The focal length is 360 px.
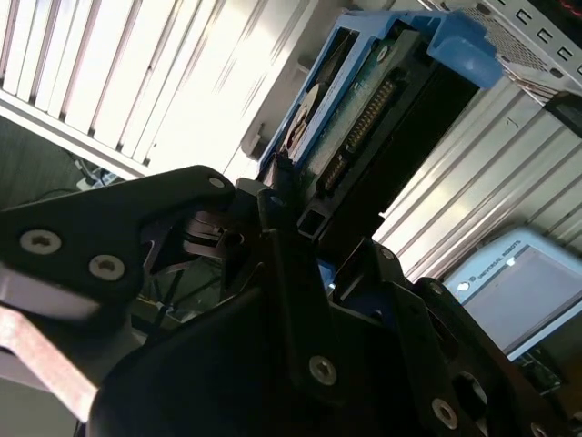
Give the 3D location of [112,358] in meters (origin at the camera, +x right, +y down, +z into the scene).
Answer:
(-0.031, 0.025, 0.063)

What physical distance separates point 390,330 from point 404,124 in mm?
59

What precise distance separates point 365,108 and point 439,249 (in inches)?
20.05

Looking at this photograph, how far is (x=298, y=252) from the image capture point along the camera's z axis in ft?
0.301

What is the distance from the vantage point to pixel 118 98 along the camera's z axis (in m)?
0.464

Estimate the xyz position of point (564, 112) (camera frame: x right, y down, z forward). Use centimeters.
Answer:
(24.1, -9.1, 31.2)

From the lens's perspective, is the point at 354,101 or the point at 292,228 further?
the point at 354,101

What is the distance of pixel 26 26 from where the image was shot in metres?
0.424

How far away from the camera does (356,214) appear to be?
0.121 m

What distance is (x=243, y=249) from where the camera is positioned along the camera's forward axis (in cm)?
11.0

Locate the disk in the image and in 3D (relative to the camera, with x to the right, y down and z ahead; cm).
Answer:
[365,118], at (2.4, -3.1, 11.4)

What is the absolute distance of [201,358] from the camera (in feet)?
0.210

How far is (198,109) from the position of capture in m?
0.468

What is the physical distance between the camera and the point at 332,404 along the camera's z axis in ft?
0.197

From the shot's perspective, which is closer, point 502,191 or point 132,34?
point 132,34

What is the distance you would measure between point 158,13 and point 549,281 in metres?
0.667

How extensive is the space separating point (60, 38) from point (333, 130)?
0.450 m

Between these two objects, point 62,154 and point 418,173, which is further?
point 62,154
